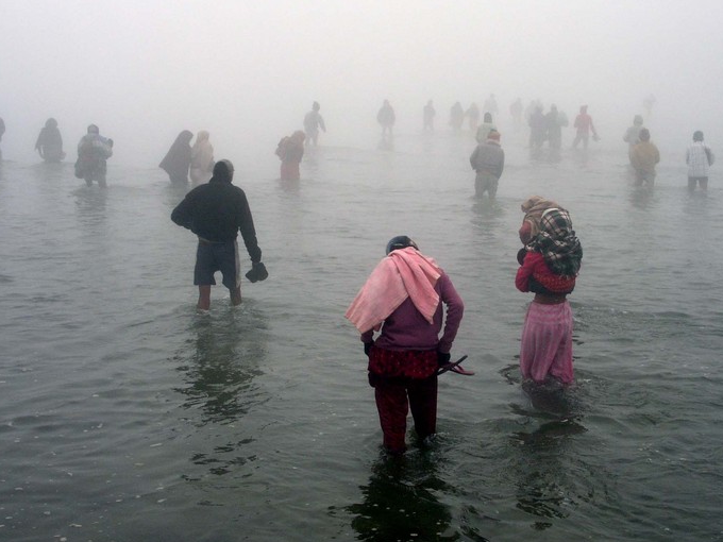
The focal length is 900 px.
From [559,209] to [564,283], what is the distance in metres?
0.61

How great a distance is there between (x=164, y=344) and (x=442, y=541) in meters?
4.77

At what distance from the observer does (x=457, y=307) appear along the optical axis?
235 inches

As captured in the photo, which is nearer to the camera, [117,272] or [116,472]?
[116,472]

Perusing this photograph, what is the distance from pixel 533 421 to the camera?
6.99 meters

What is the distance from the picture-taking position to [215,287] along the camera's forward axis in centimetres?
1191

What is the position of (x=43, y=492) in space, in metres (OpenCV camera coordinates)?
(-2.02, 1.41, 5.79)

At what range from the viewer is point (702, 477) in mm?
5957

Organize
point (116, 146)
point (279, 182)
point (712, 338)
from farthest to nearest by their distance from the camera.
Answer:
point (116, 146), point (279, 182), point (712, 338)

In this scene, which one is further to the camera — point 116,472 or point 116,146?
point 116,146

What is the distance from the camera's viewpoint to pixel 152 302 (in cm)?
1097

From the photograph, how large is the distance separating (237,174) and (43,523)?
2275cm

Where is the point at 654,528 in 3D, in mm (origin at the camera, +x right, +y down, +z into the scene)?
(1760, 1550, 5279)

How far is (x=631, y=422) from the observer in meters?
6.97

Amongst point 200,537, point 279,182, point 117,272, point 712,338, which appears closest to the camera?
point 200,537

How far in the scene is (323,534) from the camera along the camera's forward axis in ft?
17.3

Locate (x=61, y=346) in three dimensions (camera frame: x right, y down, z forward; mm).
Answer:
(-2957, 752, 9010)

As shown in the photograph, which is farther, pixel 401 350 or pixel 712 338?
pixel 712 338

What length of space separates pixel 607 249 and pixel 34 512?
1135 centimetres

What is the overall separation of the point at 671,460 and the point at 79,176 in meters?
18.6

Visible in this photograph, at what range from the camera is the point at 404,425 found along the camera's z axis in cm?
614

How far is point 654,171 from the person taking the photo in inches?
925

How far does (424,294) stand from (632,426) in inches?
87.8
